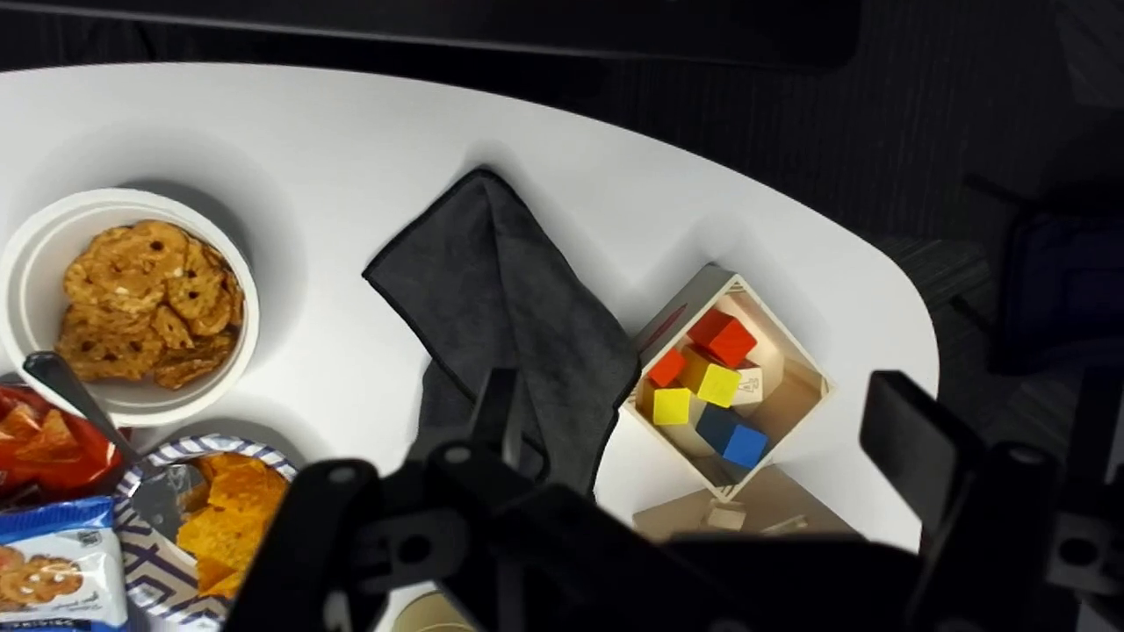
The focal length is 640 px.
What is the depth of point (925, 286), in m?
1.41
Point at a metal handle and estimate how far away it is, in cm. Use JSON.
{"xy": [45, 365], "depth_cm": 38.3}
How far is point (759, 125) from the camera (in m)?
1.28
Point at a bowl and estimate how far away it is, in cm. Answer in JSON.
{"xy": [53, 238], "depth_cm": 40.8}
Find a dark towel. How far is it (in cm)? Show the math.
Pixel: (470, 273)
Edges: (400, 233), (594, 477)
Span in the image = sqrt((594 - 400)^2 + (477 - 233)^2) = 312 px
Actual span ≈ 25.1 cm
Depth = focal length * actual span / span in the image = 640 * 25.1 / 312 = 51.5 cm
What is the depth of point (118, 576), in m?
0.45
